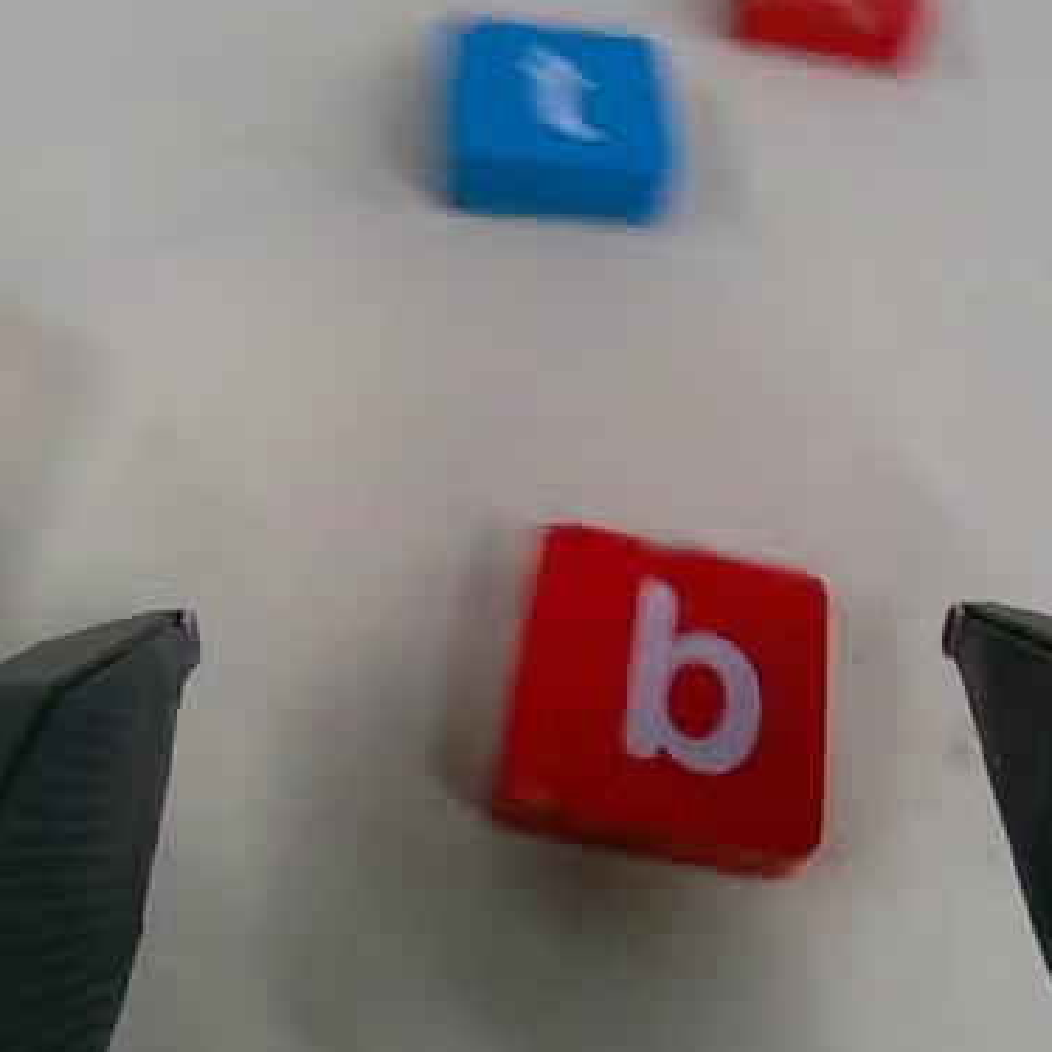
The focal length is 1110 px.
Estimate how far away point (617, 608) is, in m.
0.118
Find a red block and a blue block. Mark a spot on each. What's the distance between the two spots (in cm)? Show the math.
Red block: pixel (665, 729), depth ≈ 11.2 cm
Blue block: pixel (558, 111), depth ≈ 15.7 cm
Offset across the image ≈ 8.2 cm
Depth offset = 15.7 − 11.2 = 4.5 cm
Straight-line distance = √(offset across the image² + depth offset²) = √(8.2² + 4.5²) = 9.4 cm
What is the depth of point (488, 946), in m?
0.108
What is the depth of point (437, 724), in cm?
11.8
